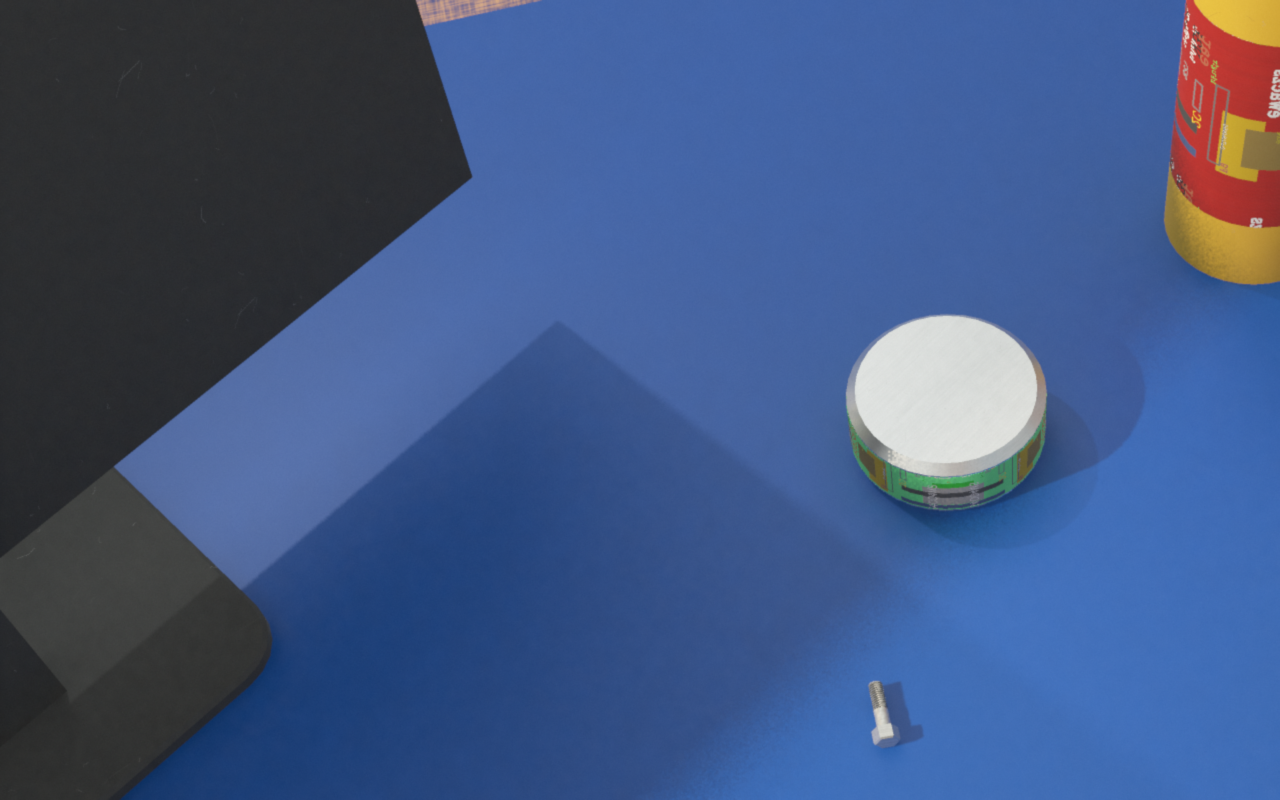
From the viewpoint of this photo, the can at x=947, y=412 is 848 mm away.
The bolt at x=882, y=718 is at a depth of 802 mm.
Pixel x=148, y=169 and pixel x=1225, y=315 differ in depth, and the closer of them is pixel x=148, y=169.
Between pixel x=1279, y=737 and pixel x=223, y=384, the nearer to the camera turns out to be pixel x=1279, y=737.
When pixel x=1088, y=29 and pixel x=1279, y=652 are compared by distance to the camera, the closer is pixel x=1279, y=652.
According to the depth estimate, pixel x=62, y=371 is 795 mm from the camera.
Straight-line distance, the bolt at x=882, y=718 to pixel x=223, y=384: 362 mm.
